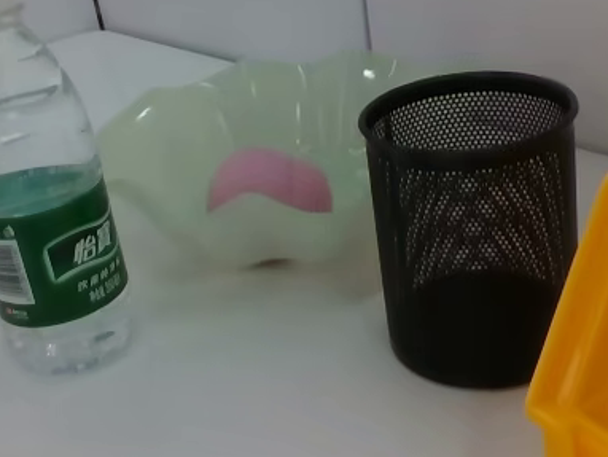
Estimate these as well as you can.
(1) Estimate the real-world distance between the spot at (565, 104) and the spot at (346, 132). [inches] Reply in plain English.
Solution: The distance from the spot at (565, 104) to the spot at (346, 132) is 9.4 inches.
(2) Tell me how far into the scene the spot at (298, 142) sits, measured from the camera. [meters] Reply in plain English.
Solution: The distance between the lens and the spot at (298, 142) is 0.601 meters.
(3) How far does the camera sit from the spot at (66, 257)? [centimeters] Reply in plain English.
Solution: The depth of the spot at (66, 257) is 40.7 centimeters.
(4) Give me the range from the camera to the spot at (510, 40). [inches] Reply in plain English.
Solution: The depth of the spot at (510, 40) is 22.8 inches.
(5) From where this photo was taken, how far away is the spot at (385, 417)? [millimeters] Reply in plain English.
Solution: In camera coordinates, the spot at (385, 417) has a depth of 377 millimeters.
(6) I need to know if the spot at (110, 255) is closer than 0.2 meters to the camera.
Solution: No.
